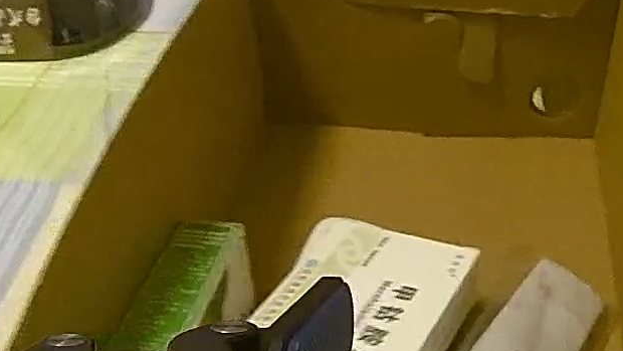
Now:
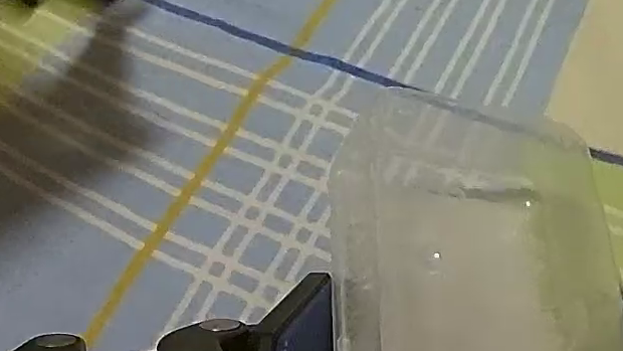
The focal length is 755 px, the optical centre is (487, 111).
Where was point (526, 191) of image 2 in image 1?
out of view
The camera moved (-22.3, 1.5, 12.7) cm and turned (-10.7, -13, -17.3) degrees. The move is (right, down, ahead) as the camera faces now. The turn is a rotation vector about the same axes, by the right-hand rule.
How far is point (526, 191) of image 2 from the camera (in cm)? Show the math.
In image 1: out of view, so can't triangulate
Estimated depth ≈ 16.4 cm
